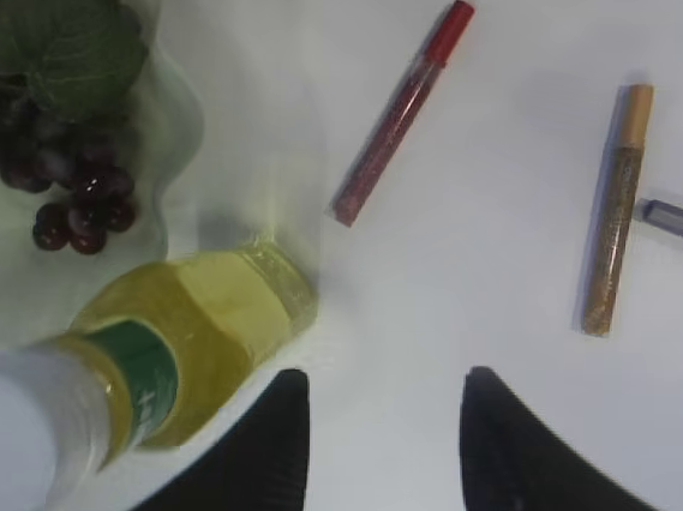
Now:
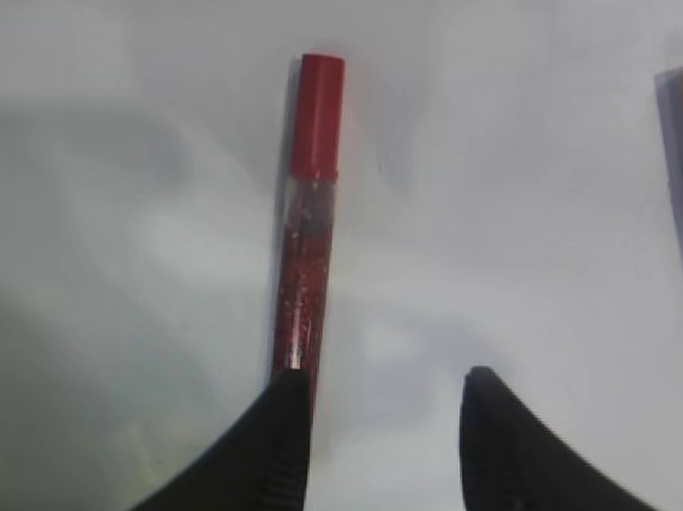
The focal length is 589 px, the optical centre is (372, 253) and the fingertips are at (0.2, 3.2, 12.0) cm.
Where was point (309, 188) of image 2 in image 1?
[429, 63]
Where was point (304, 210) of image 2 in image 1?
[421, 74]
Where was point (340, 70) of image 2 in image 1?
[471, 13]
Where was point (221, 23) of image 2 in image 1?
out of view
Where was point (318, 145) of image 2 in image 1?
[443, 46]
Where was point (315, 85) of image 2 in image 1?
[455, 16]
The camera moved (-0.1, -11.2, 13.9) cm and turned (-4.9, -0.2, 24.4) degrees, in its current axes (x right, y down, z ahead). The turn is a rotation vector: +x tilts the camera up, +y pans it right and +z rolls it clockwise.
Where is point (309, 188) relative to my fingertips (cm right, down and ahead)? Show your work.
In image 1: (429, 63)
Lens distortion: small
With the camera's turn undone = (429, 63) rotated by (4.9, 0.2, -24.4) degrees = (336, 0)
Disparity in y = 0 - 188 = -188 px
Pixels from centre = 0 - 253 = -253 px
Depth = (focal length * move down - pixels from centre * move ahead) / disparity = (589 * (-11.2) - (-253) * 13.9) / (-188) = (-6596.8 - (-3516.7)) / (-188) = -3080.1 / (-188) = 16.4 cm
Right of the camera = (x - centre x) * depth / focal length = (309 - 372) * 16.4 / 589 = -1.8 cm
Down from the camera = (y - centre y) * depth / focal length = (188 - 253) * 16.4 / 589 = -1.8 cm
From the fingertips = (right, down, depth) - fingertips = (-1.8, -1.8, 16.4) - (0.2, 3.2, 12.0) = (-2.0, -5.0, 4.4) cm
Between the fingers? no
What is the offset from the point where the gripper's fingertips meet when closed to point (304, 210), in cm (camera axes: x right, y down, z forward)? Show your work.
In image 1: (421, 74)
Lens distortion: small
With the camera's turn undone = (421, 74) rotated by (4.9, 0.2, -24.4) degrees = (333, 14)
Disparity in y = 14 - 210 = -196 px
Pixels from centre = 14 - 253 = -239 px
Depth = (focal length * move down - pixels from centre * move ahead) / disparity = (589 * (-11.2) - (-239) * 13.9) / (-196) = (-6596.8 - (-3322.1)) / (-196) = -3274.7 / (-196) = 16.7 cm
Right of the camera = (x - centre x) * depth / focal length = (304 - 372) * 16.7 / 589 = -1.9 cm
Down from the camera = (y - centre y) * depth / focal length = (210 - 253) * 16.7 / 589 = -1.2 cm
From the fingertips = (right, down, depth) - fingertips = (-1.9, -1.2, 16.7) - (0.2, 3.2, 12.0) = (-2.1, -4.4, 4.7) cm
Between the fingers? no
